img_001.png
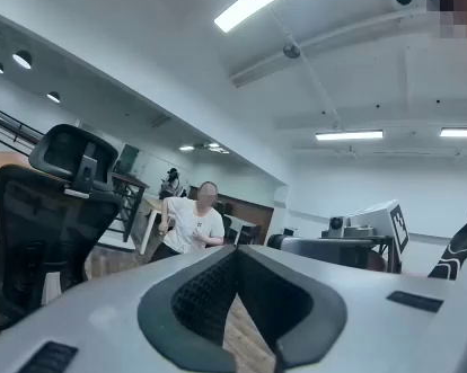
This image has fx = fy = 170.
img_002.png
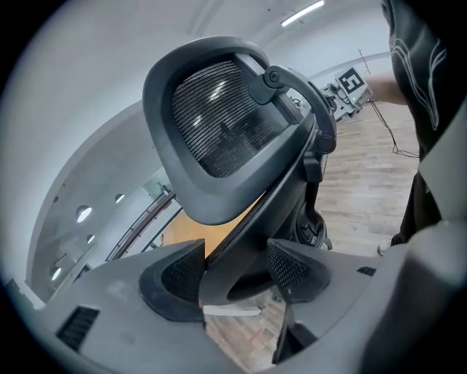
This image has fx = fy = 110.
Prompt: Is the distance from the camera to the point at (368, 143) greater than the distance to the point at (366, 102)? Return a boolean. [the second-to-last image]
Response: true

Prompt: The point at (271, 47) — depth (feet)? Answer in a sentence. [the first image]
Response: Looking through the camera, the point at (271, 47) is about 6.7 ft away.

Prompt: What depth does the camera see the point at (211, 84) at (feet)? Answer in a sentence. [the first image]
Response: In camera coordinates, the point at (211, 84) has a depth of 8.9 ft.

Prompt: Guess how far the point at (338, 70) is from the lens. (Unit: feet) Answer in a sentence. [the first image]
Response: The point at (338, 70) appears at a camera distance of 6.4 ft.

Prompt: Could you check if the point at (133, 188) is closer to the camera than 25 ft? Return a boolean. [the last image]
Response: true

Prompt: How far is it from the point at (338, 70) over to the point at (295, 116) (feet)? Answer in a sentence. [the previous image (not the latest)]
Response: Taking depth into account, the point at (338, 70) and the point at (295, 116) are 5.0 ft apart.

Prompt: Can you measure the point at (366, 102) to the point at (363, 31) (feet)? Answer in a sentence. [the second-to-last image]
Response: The distance separating the point at (366, 102) and the point at (363, 31) is roughly 4.6 ft.

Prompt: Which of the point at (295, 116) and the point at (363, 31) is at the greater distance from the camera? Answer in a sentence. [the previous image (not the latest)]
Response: Comparing the point at (363, 31) and the point at (295, 116), the more distant object is the point at (295, 116).

